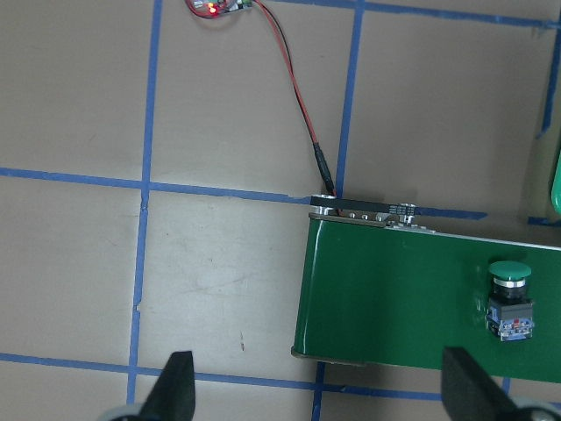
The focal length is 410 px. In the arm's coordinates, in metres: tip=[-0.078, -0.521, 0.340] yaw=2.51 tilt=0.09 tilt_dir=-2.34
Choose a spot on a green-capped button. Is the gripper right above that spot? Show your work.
Green-capped button: pixel (507, 269)
Spot straight below the gripper: (292, 250)
Gap right in the image ≈ 0.225 m
Gap up in the image ≈ -0.016 m
Image right, in the arm's axes = (cos(yaw), sin(yaw)) = (cos(2.51), sin(2.51)) = (-0.807, 0.590)
Image up, in the arm's axes = (-sin(yaw), cos(yaw)) = (-0.590, -0.807)
Move = gap right · image right + gap up · image up = 0.225 · (-0.807, 0.590) + (-0.016) · (-0.590, -0.807) = (-0.172, 0.146) m
New position = tip + move = (-0.078, -0.521) + (-0.172, 0.146) = (-0.250, -0.375) m
Length of the move = √((-0.172)² + 0.146²) = 0.226 m
Lined up (within 0.02 m)? 0.226 ≥ 0.02, so no
